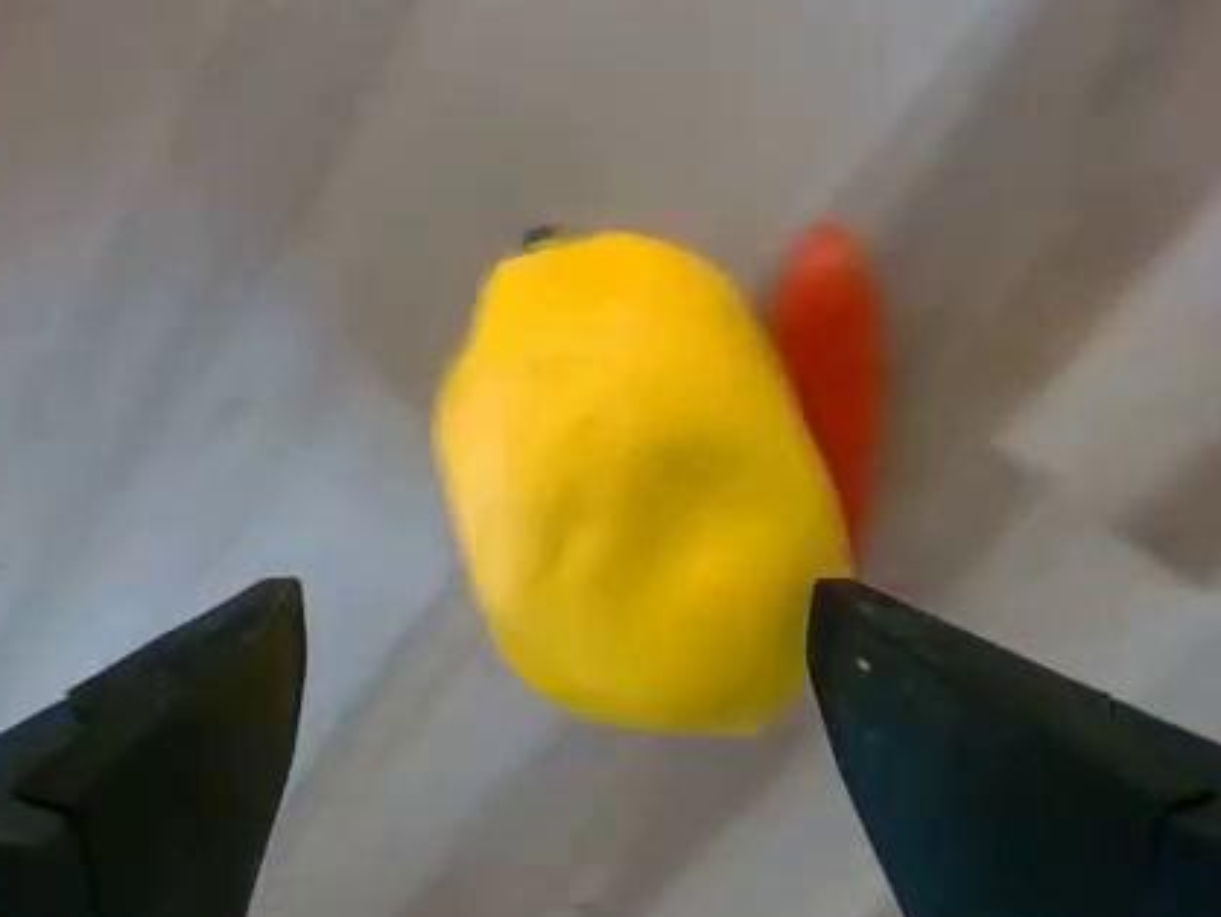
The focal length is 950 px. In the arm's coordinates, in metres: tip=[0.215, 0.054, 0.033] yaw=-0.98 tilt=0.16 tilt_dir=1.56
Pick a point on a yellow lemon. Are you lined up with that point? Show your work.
Yellow lemon: pixel (638, 486)
Spot straight below the gripper: (570, 626)
Offset right in the picture ≈ 0.007 m
Offset up in the picture ≈ 0.017 m
Picture right, in the arm's axes = (cos(yaw), sin(yaw)) = (cos(-0.98), sin(-0.98)) = (0.557, -0.830)
Picture up, in the arm's axes = (-sin(yaw), cos(yaw)) = (0.830, 0.557)
Move = offset right · picture right + offset up · picture up = 0.007 · (0.557, -0.830) + 0.017 · (0.830, 0.557) = (0.018, 0.004) m
New position = tip + move = (0.215, 0.054) + (0.018, 0.004) = (0.233, 0.058) m
Length of the move = √(0.018² + 0.004²) = 0.018 m
Lined up (within 0.02 m)? 0.018 < 0.02, so yes
